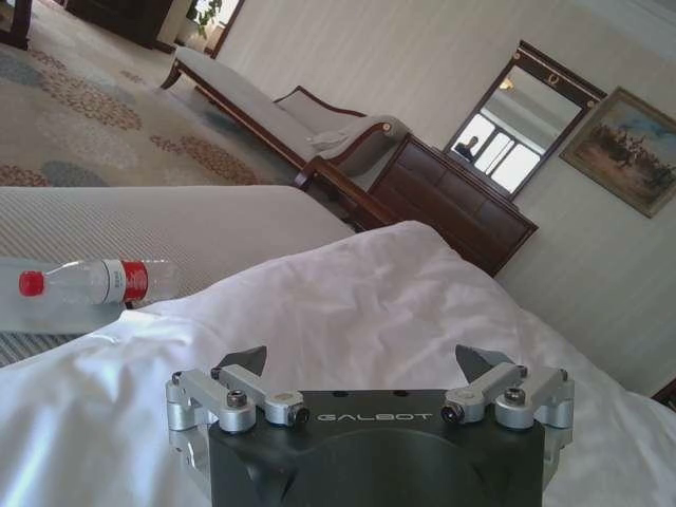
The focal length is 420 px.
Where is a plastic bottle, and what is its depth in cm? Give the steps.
Position in the image: (82, 282)
Endpoints: (98, 260), (98, 303)
Span in the image = 303 - 260 = 43 px
Real span ≈ 6.0 cm
Distance = focal length · real span / span in the image = 420 · 6.0 / 43 = 58.6 cm
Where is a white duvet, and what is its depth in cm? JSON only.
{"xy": [367, 311], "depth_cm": 67.0}
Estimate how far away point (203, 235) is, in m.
0.956
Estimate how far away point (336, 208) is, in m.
3.446
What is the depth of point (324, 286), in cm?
62.0
